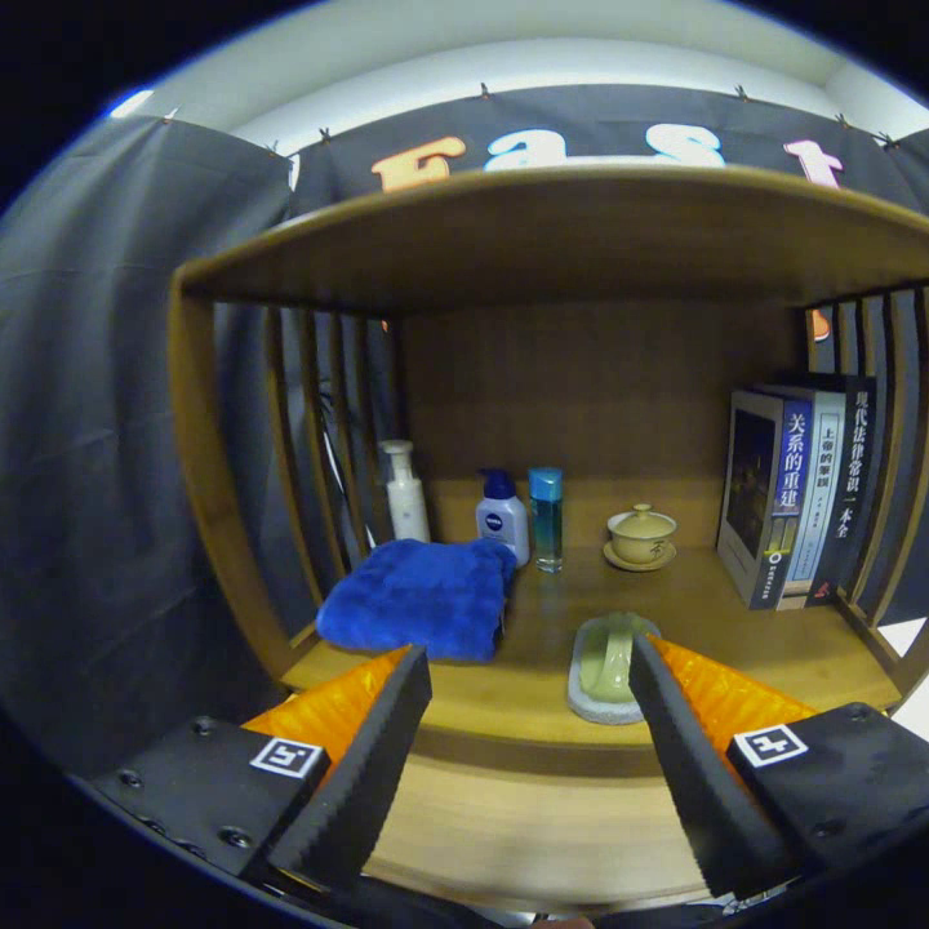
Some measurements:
Question: Could a parallel gripper set to 0.036 metres close around the lidded teacup? Yes or no?
Answer: No.

Question: Say how far the worktop seen at column 518, row 702 is from the lidded teacup seen at column 643, row 533. Round it. Reply in plain English.
Answer: Taking depth into account, the worktop and the lidded teacup are 0.27 metres apart.

Question: From the camera, how far is the worktop? Round it. Reply in plain English.
Answer: Along the camera's viewing axis, the worktop is 0.30 metres out.

Question: Which one is deeper in the image, the lidded teacup or the folded blue towel? Reply in plain English.
Answer: Checking the folded blue towel against the lidded teacup, the farther from the camera turns out to be the lidded teacup.

